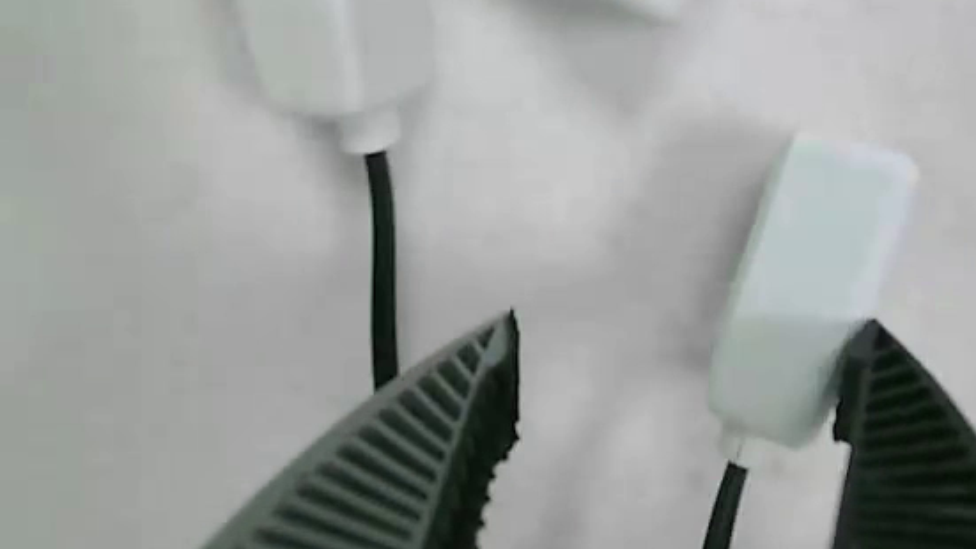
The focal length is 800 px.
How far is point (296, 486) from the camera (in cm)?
9.2
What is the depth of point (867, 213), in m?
0.123
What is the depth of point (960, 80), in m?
0.126
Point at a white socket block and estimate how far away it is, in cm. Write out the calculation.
Location: (806, 268)
Edges: (743, 467), (857, 145)
Size in the image = √((857 − 743)² + (467 − 145)²) = 342 px
Physical size ≈ 5.7 cm
Distance = focal length × physical size ÷ size in the image = 800 × 5.7 ÷ 342 = 13.3 cm
